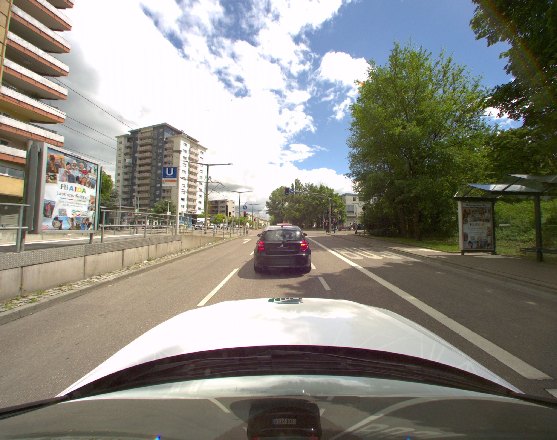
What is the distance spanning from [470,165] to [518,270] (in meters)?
12.4

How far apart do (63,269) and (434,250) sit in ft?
42.6

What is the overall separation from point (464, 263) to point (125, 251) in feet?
34.7

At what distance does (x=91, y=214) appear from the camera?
5.36m

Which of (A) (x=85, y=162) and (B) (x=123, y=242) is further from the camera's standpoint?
(B) (x=123, y=242)

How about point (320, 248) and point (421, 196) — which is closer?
point (320, 248)

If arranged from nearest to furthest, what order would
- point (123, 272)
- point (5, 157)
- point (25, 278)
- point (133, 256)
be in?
point (25, 278) → point (123, 272) → point (133, 256) → point (5, 157)

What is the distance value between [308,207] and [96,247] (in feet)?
183

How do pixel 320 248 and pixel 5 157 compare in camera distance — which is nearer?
pixel 320 248

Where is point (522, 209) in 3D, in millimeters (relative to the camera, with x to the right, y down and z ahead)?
(15427, -617, 13399)

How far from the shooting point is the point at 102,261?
561cm

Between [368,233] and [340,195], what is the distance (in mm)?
37192

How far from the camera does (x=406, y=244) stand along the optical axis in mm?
12460

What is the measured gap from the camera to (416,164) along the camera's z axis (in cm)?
1369

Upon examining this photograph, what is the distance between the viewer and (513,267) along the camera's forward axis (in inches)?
239

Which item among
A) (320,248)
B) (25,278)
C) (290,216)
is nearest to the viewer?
(25,278)

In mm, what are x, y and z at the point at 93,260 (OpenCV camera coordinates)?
(-4849, 1052, 5348)

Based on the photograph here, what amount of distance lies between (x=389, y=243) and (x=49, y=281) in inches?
580

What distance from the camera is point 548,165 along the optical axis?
23.6m

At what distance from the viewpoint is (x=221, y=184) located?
29.8 meters

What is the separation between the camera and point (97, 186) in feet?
18.1

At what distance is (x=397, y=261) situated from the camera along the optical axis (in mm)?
7710

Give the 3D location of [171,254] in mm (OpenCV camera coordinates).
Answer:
(-4766, 1528, 8922)
